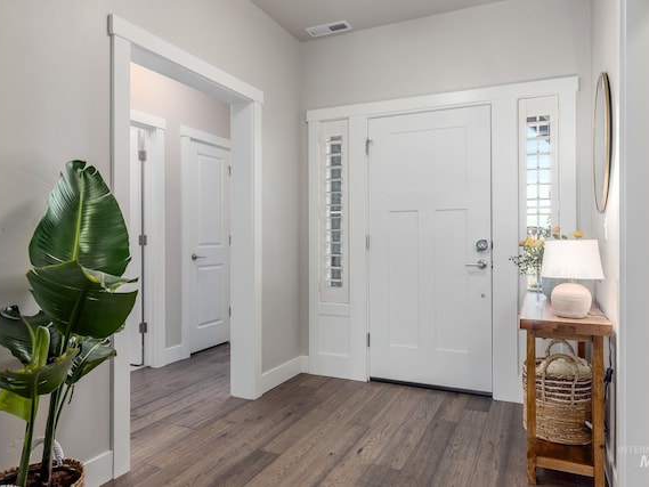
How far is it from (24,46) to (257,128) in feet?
5.29

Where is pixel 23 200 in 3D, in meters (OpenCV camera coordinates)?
(-1.15, -0.17, 1.76)

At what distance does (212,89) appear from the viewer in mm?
2893

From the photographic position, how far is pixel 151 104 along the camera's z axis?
3.90 m

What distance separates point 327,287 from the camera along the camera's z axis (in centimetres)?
371

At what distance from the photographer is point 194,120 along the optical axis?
172 inches

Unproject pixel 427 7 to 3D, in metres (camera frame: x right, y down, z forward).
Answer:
(0.73, -1.68, 3.22)

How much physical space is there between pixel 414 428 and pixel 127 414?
157 centimetres

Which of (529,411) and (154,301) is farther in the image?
(154,301)

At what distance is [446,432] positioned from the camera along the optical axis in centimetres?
260

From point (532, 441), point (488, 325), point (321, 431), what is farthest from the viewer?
point (488, 325)

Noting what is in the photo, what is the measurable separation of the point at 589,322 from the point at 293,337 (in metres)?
2.30

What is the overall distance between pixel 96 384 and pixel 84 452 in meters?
0.29

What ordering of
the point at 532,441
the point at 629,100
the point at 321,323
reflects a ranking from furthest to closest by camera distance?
1. the point at 321,323
2. the point at 532,441
3. the point at 629,100

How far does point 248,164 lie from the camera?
3201mm

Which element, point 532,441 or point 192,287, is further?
point 192,287

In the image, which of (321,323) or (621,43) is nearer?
(621,43)

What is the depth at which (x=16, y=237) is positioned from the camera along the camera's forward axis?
1736mm

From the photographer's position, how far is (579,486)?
80.1 inches

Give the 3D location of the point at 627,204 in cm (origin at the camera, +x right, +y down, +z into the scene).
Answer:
(114, -15, 168)

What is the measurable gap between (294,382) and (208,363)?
0.98 m

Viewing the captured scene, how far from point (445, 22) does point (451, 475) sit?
297cm

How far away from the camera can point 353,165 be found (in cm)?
359
